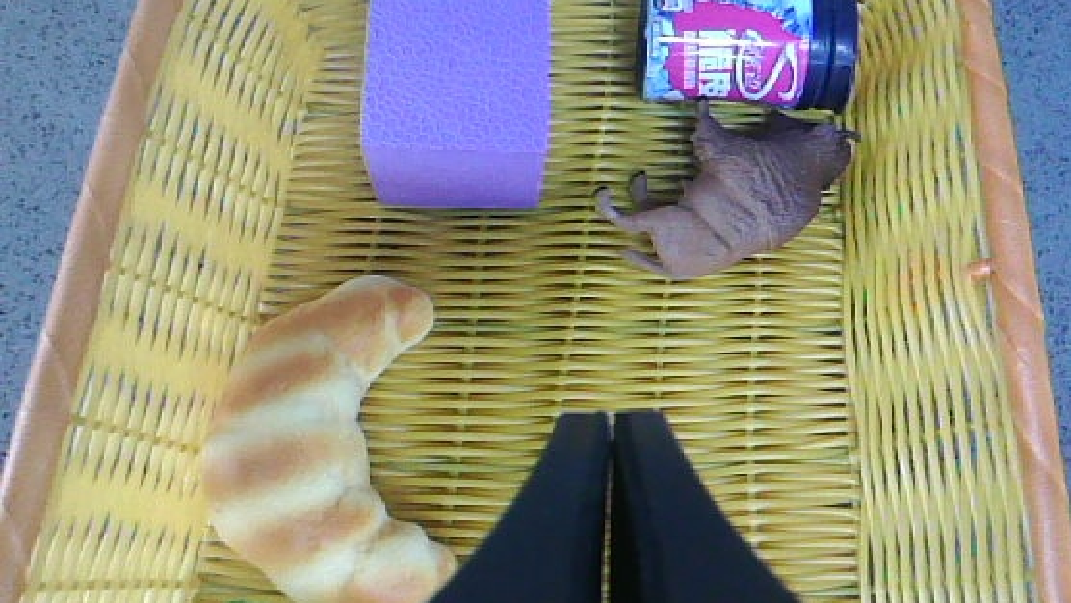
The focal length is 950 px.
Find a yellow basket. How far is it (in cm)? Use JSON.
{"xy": [850, 384], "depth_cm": 34.1}
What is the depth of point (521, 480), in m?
0.33
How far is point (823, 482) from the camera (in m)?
0.33
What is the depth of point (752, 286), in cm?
35.4
